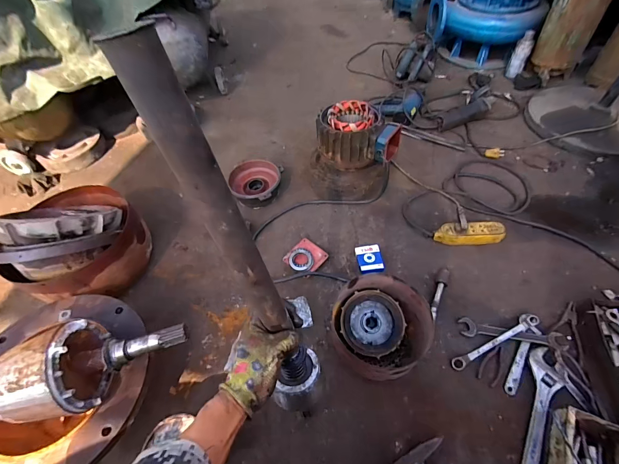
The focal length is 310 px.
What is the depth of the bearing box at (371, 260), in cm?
86.9
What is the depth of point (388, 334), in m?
0.658
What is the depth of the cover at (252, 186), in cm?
104.2
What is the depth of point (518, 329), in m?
0.702
